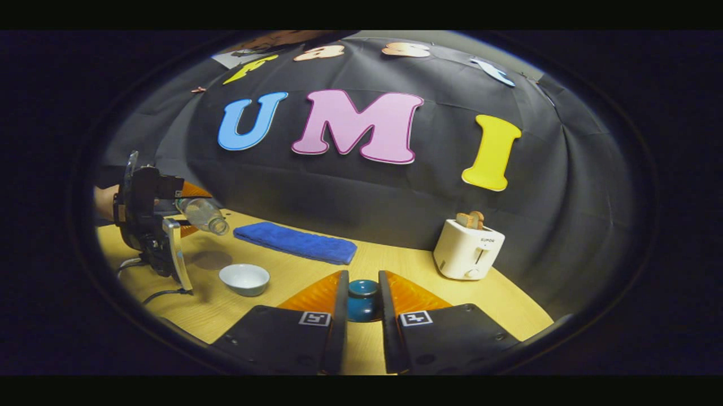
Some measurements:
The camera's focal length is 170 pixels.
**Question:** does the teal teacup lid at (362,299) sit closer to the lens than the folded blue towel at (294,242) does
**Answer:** Yes

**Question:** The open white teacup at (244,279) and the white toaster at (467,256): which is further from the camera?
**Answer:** The white toaster

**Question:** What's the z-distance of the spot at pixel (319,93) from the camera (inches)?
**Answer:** Roughly 16 inches

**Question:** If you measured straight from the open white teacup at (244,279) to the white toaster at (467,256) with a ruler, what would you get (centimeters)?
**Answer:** Roughly 47 centimeters

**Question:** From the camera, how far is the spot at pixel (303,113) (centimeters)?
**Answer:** Roughly 44 centimeters

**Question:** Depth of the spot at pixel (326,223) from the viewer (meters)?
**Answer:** Roughly 0.56 meters

